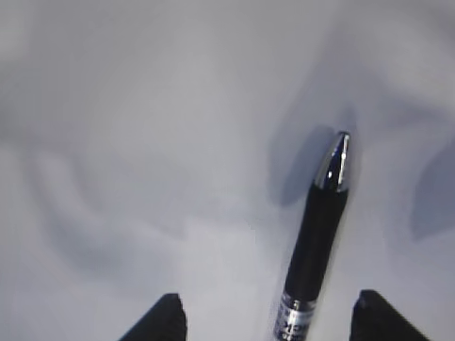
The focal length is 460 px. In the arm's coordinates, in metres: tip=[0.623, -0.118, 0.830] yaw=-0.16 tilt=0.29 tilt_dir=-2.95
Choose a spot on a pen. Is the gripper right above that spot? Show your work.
Pen: pixel (307, 293)
Where the gripper would land: (290, 235)
Error right in the image ≈ 0.008 m
Error up in the image ≈ -0.012 m
Image right, in the arm's axes = (cos(yaw), sin(yaw)) = (cos(-0.16), sin(-0.16)) = (0.987, -0.159)
Image up, in the arm's axes = (-sin(yaw), cos(yaw)) = (0.159, 0.987)
Move = error right * image right + error up * image up = 0.008 * (0.987, -0.159) + (-0.012) * (0.159, 0.987) = (0.006, -0.013) m
New position = tip + move = (0.623, -0.118) + (0.006, -0.013) = (0.629, -0.131) m
Distance to move = sqrt(0.006^2 + (-0.013)^2) = 0.014 m
Lined up (within 0.02 m)? 0.014 < 0.02, so yes
